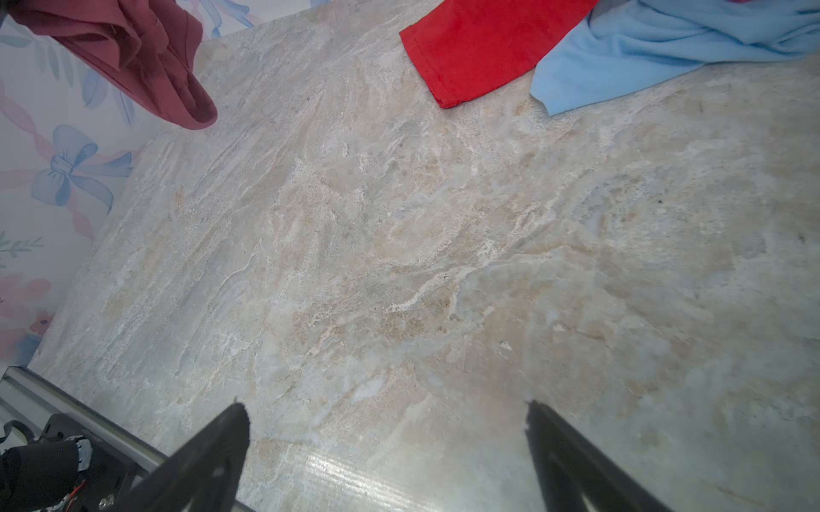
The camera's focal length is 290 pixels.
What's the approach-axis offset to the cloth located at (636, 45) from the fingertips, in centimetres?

about 26.0 centimeters

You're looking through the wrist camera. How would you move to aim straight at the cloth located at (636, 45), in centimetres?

23.4 centimeters to the right, 13.0 centimeters up

